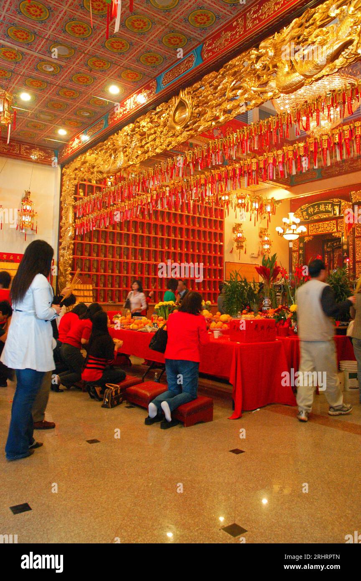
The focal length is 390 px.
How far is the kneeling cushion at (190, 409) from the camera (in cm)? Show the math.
Endpoints: (172, 416), (213, 406)
True size ≈ 37.2 cm
Size in the image = √((213 - 172)² + (416 - 406)²) = 42 px
Depth = focal length · true size / size in the image = 390 · 37.2 / 42 = 345.4 cm
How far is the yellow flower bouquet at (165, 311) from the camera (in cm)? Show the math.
Endpoints: (173, 301), (158, 317)
True size ≈ 30.9 cm
Size in the image = √((173 - 158)² + (317 - 301)²) = 22 px
Depth = focal length · true size / size in the image = 390 · 30.9 / 22 = 547.8 cm
